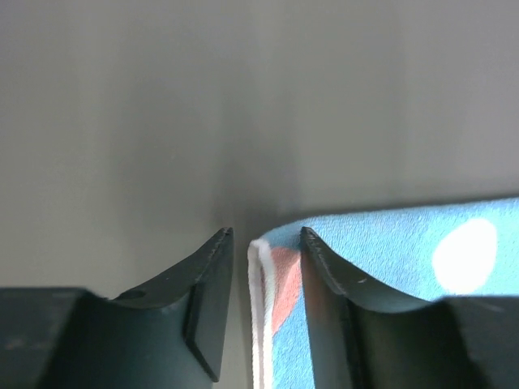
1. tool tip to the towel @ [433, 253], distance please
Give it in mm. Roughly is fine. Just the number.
105
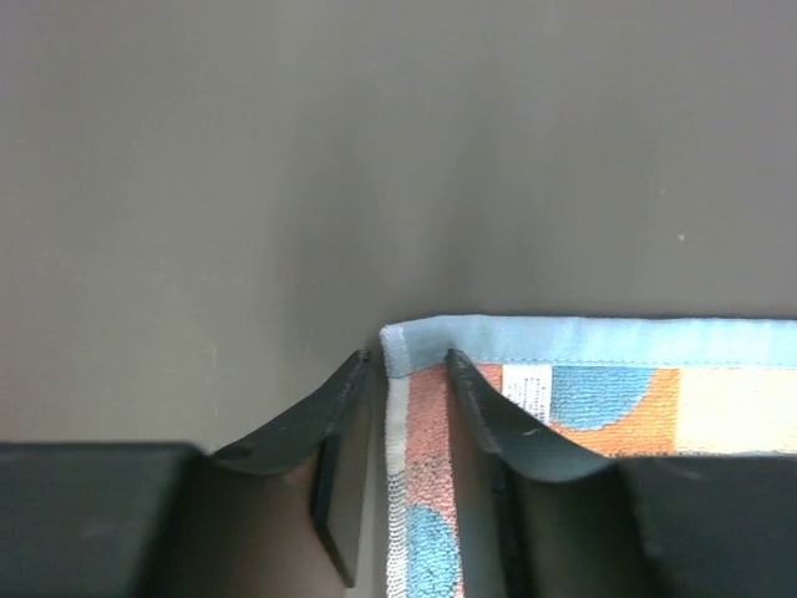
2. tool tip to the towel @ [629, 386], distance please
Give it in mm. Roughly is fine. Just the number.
71
